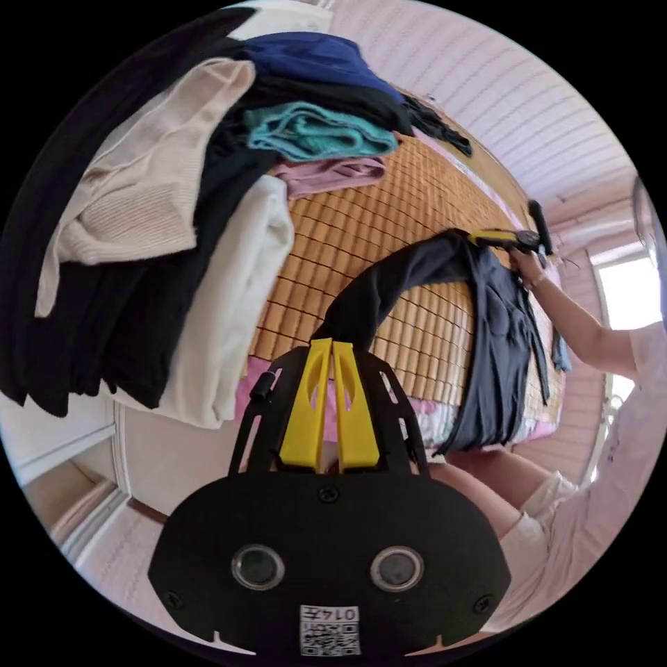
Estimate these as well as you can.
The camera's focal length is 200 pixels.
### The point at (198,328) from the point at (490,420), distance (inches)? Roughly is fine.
Around 27 inches

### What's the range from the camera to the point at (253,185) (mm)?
Around 170 millimeters

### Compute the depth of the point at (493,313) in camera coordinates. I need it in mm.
Around 449 millimeters

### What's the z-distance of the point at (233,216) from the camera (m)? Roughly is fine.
Around 0.16 meters

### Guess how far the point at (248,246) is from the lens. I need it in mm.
Around 173 millimeters

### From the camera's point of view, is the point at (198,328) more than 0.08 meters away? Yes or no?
Yes

